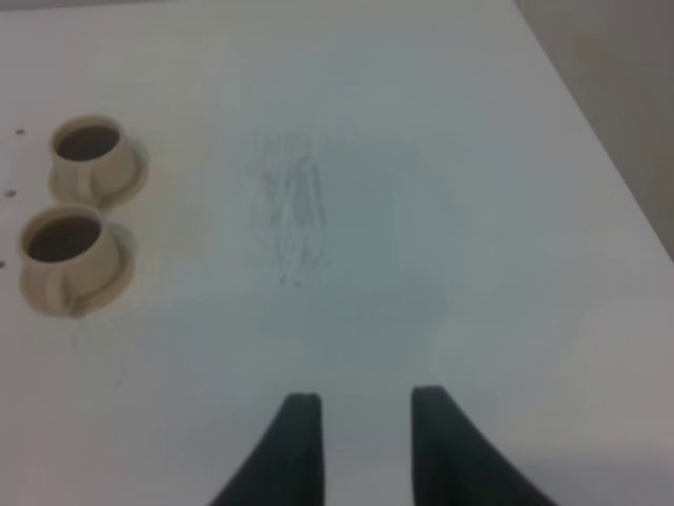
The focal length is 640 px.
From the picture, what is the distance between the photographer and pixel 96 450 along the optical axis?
0.095m

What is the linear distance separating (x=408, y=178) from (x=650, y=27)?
0.258 metres

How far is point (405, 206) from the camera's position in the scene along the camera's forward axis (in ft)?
1.609

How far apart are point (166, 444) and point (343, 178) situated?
0.243 meters

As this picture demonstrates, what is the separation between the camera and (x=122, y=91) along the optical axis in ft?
1.882

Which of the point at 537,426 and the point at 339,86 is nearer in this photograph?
the point at 537,426

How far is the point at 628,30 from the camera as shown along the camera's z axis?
58.1cm

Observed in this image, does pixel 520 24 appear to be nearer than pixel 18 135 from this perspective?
No

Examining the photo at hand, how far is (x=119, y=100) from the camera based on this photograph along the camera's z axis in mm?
566

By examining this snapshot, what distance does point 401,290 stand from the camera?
43.8 cm

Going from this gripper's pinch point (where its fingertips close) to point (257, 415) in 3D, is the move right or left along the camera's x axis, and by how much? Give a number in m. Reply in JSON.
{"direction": "left", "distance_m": 0.050}

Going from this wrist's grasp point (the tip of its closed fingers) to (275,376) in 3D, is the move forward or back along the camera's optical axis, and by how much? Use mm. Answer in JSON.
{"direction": "forward", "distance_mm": 273}

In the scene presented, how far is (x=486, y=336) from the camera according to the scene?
0.416m

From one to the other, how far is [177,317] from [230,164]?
5.87 inches

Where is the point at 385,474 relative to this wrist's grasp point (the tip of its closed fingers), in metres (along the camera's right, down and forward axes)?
(0.023, 0.092, 0.235)

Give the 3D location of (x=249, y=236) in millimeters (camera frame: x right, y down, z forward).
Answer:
(-66, -13, 467)

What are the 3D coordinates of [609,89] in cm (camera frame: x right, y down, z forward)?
(25.0, -15.3, 60.0)

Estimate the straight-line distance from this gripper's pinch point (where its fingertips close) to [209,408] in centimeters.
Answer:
27.7

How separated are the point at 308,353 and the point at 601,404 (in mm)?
308

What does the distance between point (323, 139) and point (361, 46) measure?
0.465ft

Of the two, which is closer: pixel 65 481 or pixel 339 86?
pixel 65 481

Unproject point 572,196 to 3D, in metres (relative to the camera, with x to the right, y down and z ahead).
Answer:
(0.180, -0.045, 0.500)

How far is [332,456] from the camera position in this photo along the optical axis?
1.185 ft

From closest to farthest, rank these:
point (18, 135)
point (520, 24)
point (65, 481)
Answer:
1. point (65, 481)
2. point (18, 135)
3. point (520, 24)

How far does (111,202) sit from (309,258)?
159mm

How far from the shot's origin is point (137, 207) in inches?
19.08

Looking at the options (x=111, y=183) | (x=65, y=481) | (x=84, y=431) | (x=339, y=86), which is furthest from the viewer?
(x=339, y=86)
